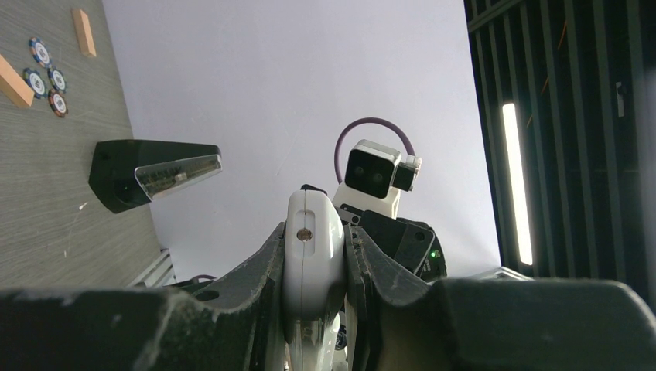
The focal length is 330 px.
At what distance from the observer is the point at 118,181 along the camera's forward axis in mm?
544

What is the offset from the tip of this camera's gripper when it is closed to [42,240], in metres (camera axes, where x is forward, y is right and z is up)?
(0.242, -0.336, -0.046)

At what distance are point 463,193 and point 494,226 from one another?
0.150 meters

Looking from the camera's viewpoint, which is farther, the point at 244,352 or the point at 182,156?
the point at 182,156

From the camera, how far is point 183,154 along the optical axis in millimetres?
583

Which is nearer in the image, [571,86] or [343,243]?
[343,243]

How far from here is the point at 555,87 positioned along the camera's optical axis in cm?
210.3

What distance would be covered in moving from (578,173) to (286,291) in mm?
2634

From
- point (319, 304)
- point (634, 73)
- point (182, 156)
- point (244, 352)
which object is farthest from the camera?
point (634, 73)

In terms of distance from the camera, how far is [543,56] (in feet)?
7.387

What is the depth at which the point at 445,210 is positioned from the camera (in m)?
0.971

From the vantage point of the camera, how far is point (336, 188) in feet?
2.934

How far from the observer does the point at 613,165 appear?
1.912m

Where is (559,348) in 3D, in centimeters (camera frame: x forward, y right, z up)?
(3.1, 2.2, -1.5)

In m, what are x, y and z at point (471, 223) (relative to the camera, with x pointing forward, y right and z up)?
(0.991, 0.427, -0.112)

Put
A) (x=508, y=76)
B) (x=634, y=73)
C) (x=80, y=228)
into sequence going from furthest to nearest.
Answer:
(x=508, y=76), (x=634, y=73), (x=80, y=228)

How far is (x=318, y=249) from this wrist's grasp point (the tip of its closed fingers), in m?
0.042

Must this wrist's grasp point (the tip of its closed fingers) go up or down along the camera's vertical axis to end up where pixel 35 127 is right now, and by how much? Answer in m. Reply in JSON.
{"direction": "up", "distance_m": 0.094}

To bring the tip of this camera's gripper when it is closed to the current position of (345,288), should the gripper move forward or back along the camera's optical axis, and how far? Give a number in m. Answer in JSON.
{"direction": "back", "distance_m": 0.040}

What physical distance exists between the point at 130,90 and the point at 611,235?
2.630 meters

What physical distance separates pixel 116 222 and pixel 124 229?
0.104 ft

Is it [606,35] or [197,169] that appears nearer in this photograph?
[197,169]

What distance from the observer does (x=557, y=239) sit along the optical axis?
90.59 inches

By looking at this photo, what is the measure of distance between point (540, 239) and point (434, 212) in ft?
6.460

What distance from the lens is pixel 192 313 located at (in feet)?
0.116

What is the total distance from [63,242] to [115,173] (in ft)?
0.480

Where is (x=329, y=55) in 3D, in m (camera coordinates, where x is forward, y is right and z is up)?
(0.868, 0.005, 0.342)
